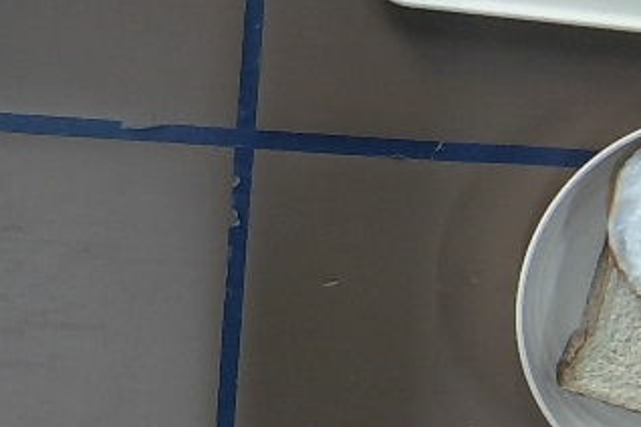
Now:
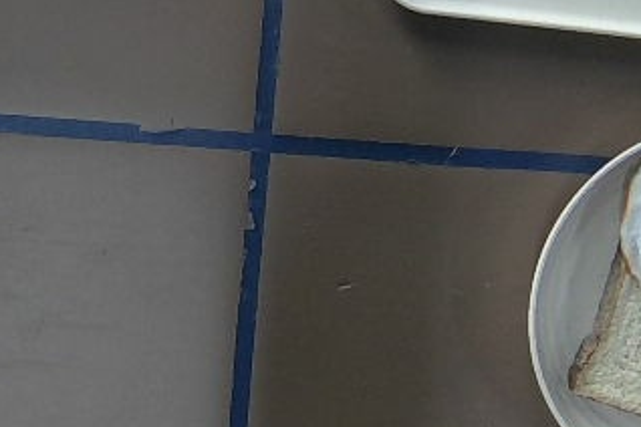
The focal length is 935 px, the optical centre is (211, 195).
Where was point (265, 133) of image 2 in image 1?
[248, 129]
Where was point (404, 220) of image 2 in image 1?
[390, 216]
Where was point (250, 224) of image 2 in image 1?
[235, 221]
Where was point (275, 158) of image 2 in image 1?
[258, 154]
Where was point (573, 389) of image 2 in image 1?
[561, 385]
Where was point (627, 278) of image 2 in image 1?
[615, 273]
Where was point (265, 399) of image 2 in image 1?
[251, 398]
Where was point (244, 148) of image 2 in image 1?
[228, 144]
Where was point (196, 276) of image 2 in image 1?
[180, 275]
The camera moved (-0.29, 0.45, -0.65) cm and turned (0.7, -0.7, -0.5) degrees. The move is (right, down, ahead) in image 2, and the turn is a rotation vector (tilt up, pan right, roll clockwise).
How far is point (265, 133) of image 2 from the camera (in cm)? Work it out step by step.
Match in image 1: (248, 129)
Lens distortion: small
Without the rotation = (248, 129) rotated by (-0.7, 0.7, 0.5) degrees = (260, 141)
Shift in y = 141 − 133 = 8 px, too small to triangulate
Depth by eye ≈ 48.9 cm
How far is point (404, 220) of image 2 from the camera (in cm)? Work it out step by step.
Match in image 1: (390, 216)
Lens distortion: small
Without the rotation = (390, 216) rotated by (-0.7, 0.7, 0.5) degrees = (402, 229)
Shift in y = 229 − 220 = 9 px, too small to triangulate
Depth by eye ≈ 49.4 cm
